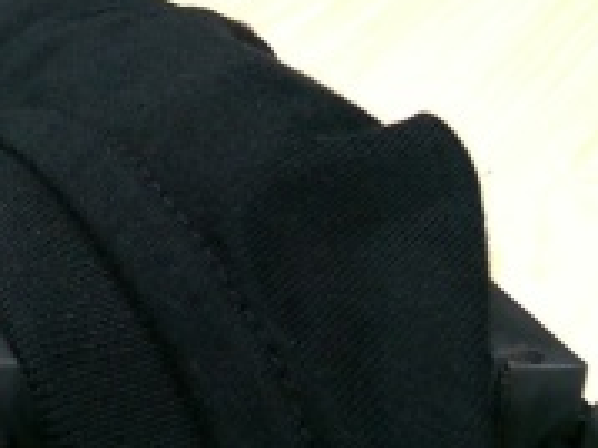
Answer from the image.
distance the point at <409, 205> and the cloth located at <232, 279>
Answer:
21 mm.
quick q: the cloth located at <232, 279> under 160 mm from the cam? (yes/no)
Answer:
Yes.
How far is the point at <482, 148> from where the picture was taken?
Answer:
458 mm.
